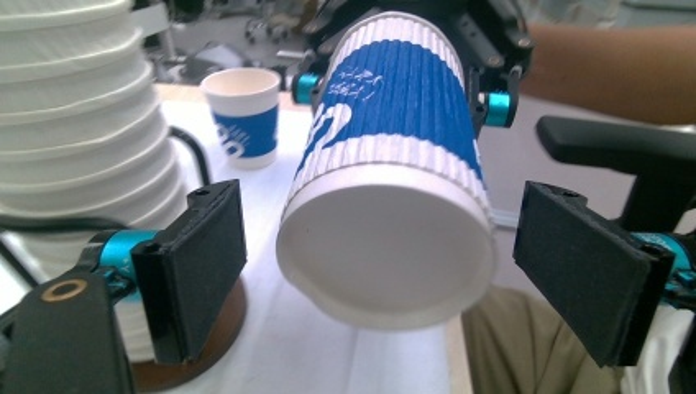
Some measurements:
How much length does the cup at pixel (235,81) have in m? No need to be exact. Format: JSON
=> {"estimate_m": 0.11}
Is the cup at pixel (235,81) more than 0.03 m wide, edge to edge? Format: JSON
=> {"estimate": true}
